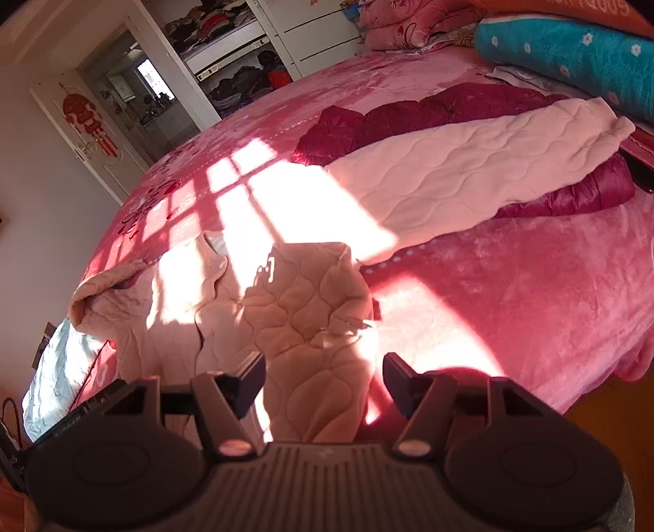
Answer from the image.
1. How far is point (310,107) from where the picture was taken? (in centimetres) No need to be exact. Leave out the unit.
84
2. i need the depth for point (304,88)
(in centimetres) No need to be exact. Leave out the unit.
112
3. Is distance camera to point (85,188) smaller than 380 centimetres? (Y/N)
Y
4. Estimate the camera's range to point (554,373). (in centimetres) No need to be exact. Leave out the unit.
20
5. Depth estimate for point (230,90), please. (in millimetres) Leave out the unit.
2135
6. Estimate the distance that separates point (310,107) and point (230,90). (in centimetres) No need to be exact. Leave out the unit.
189
